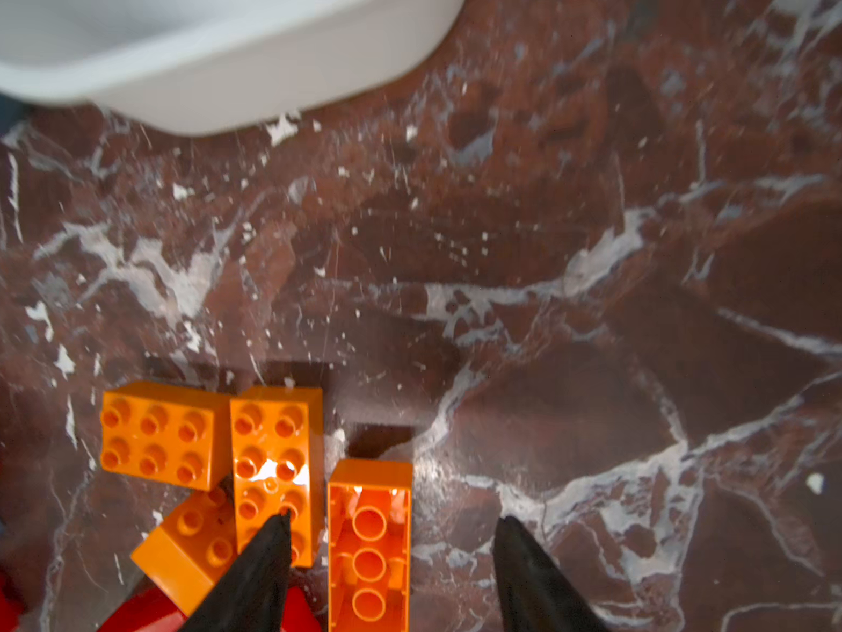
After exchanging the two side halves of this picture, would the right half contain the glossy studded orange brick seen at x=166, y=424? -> Yes.
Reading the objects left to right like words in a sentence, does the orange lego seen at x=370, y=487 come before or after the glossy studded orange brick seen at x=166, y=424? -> After.
